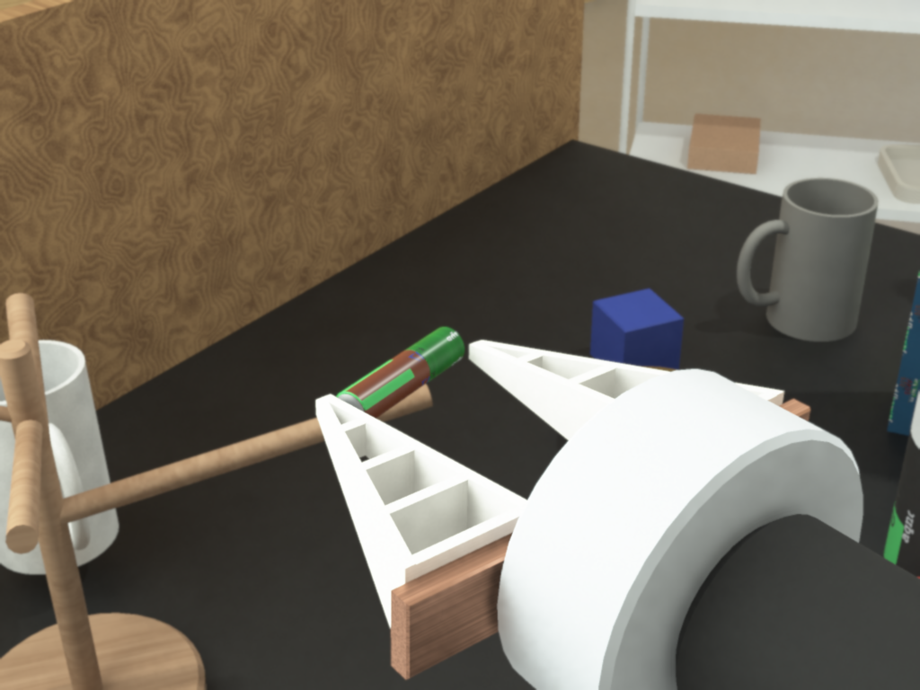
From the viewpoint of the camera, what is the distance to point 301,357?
984 mm

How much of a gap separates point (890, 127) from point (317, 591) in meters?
3.212

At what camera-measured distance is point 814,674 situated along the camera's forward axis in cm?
22.4

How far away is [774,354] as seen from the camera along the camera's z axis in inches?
38.68

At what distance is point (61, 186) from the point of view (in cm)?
83.8

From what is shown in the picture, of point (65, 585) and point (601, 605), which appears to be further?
point (65, 585)

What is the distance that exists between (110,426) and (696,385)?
71.2cm

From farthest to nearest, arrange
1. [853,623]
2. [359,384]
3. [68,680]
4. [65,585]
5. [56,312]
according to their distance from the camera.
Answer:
1. [56,312]
2. [68,680]
3. [65,585]
4. [359,384]
5. [853,623]

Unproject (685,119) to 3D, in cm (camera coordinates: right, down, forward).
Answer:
(64.0, -64.2, 366.8)

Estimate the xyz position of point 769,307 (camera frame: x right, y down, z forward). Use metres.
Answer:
(0.245, -0.029, 1.021)

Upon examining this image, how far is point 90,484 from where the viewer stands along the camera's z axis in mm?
727

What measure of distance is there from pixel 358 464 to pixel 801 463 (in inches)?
3.83

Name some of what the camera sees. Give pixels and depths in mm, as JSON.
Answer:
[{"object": "battery", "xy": [405, 373], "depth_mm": 334}]

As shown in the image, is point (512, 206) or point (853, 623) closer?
point (853, 623)

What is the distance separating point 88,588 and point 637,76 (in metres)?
3.429

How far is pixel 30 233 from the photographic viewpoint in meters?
0.830

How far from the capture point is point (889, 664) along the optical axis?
21.8 cm

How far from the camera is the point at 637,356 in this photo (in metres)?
0.936
